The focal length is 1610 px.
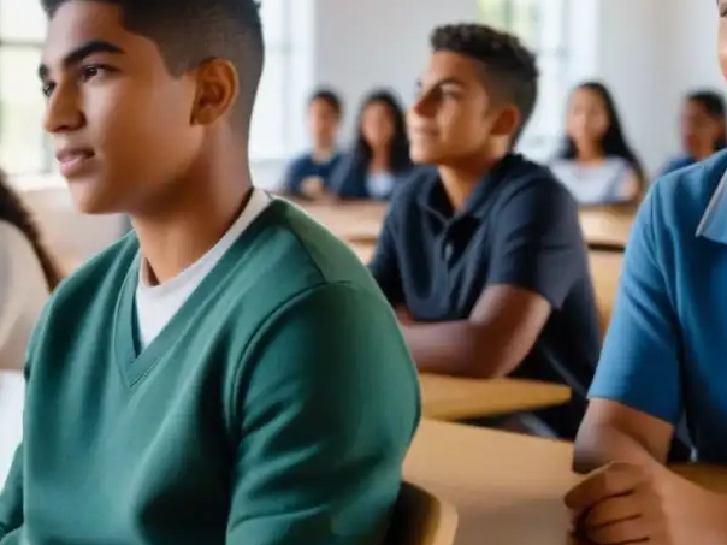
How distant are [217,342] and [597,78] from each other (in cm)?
911

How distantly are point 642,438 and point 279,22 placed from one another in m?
6.92

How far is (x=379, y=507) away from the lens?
130 centimetres

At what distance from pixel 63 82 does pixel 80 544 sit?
416 millimetres

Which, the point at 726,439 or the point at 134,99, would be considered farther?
the point at 726,439

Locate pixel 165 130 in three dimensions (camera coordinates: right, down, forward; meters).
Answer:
(-0.18, -0.13, 1.44)

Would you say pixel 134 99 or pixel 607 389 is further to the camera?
pixel 607 389

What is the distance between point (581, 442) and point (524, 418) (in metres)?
0.87

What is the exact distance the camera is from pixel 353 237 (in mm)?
5823

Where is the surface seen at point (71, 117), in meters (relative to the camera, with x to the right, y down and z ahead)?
(-0.26, -0.14, 1.44)

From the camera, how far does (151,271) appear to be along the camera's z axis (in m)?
1.51

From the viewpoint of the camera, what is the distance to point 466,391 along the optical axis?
2709 millimetres

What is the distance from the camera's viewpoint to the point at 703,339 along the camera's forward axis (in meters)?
1.85

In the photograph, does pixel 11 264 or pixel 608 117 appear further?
pixel 608 117

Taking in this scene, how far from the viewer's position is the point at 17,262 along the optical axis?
308cm

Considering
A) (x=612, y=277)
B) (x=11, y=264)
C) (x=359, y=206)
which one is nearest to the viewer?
(x=11, y=264)

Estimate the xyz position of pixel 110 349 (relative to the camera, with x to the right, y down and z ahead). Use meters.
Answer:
(-0.24, 0.07, 1.50)

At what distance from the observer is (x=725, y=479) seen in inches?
72.9

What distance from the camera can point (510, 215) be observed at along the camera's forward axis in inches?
115

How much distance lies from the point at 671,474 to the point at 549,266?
4.35 ft

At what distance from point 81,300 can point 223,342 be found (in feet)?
0.94

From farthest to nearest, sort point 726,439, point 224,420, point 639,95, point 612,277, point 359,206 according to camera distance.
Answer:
point 639,95
point 359,206
point 612,277
point 726,439
point 224,420

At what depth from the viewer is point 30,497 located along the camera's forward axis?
1.51 metres
